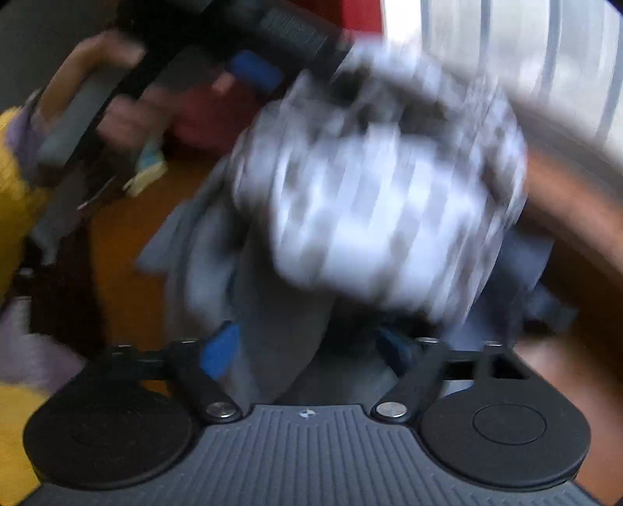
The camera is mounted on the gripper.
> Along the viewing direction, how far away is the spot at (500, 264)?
21.5 centimeters, roughly.
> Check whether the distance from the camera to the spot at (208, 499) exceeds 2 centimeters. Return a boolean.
True
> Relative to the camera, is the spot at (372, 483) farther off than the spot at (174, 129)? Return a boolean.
False
